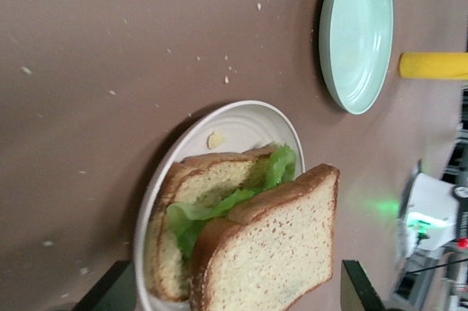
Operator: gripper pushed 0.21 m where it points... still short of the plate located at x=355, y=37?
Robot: Yep.
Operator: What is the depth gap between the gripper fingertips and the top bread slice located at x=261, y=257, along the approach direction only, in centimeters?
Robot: Approximately 7.0 cm.
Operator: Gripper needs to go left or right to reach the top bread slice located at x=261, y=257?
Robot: Right.
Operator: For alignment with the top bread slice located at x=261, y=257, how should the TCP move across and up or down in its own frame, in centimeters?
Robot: Right 1.0 cm, then down 2.6 cm.
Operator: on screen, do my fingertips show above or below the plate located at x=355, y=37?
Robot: Below.
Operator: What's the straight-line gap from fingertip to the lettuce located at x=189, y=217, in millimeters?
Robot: Approximately 87 mm.
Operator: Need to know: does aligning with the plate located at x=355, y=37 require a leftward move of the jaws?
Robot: Nope.
